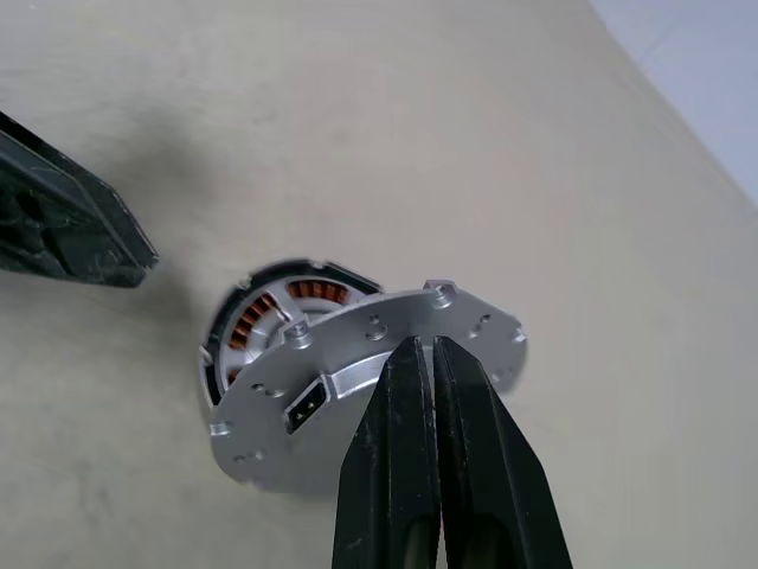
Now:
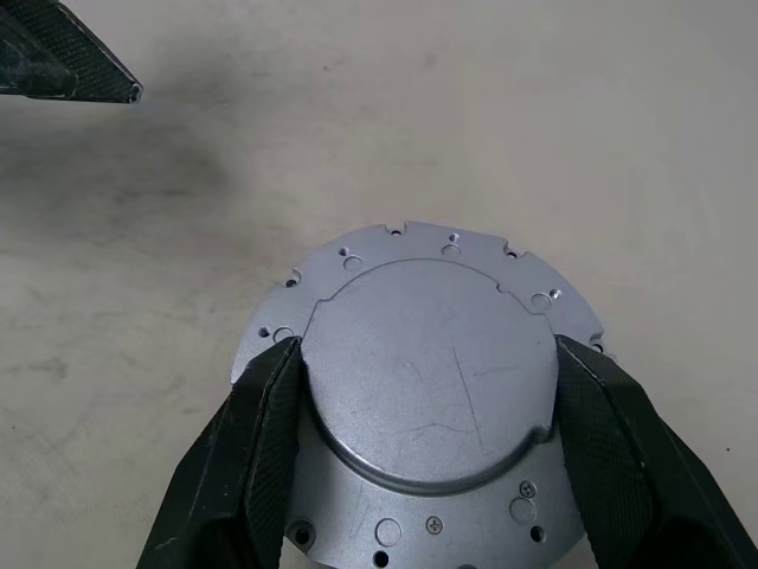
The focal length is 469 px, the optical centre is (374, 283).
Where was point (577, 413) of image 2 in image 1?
on the gripper
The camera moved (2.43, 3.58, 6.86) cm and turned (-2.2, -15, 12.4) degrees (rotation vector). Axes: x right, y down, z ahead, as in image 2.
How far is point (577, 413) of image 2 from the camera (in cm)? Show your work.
Match in image 1: it moves with the camera, so can't triangulate
Estimated depth ≈ 8.5 cm
